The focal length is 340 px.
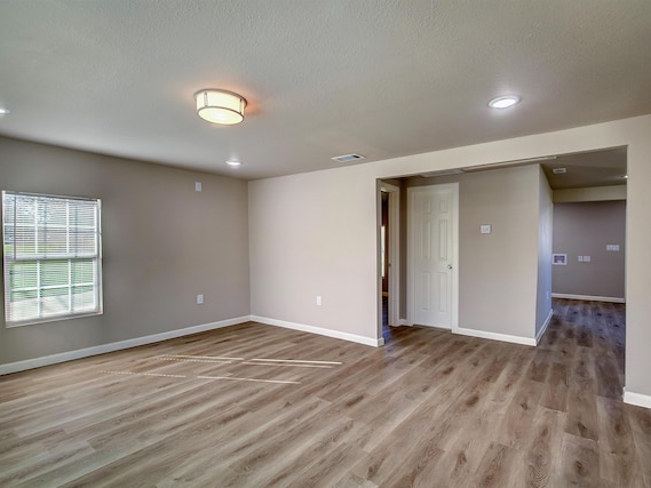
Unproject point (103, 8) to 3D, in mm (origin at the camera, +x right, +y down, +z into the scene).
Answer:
(-948, -1010, 1486)

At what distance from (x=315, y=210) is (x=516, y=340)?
325cm

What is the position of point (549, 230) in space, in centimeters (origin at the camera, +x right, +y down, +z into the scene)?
(389, -24, 567)

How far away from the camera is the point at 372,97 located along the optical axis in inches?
92.9

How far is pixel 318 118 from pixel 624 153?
12.3 ft

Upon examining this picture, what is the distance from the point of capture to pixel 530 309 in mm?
4208

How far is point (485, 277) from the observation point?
15.1ft

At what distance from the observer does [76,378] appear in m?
3.41

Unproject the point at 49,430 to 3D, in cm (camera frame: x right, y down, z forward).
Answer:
(-197, 134, 251)

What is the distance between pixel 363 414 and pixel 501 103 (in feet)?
8.41

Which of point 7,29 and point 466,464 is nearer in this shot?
point 7,29

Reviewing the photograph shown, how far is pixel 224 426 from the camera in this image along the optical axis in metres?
2.51

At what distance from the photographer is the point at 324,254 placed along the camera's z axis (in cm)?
490

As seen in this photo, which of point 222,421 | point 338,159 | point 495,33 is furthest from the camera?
point 338,159

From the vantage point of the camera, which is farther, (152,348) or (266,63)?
(152,348)

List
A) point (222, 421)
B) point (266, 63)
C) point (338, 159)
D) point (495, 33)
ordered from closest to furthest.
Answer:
point (495, 33), point (266, 63), point (222, 421), point (338, 159)

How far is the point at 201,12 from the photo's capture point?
58.7 inches

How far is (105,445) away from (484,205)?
4.73 m

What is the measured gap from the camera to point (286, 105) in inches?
98.7

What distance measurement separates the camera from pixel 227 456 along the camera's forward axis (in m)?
2.16

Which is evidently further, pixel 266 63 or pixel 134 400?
pixel 134 400

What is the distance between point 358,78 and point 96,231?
3.67 meters

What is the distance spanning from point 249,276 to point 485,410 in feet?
13.8
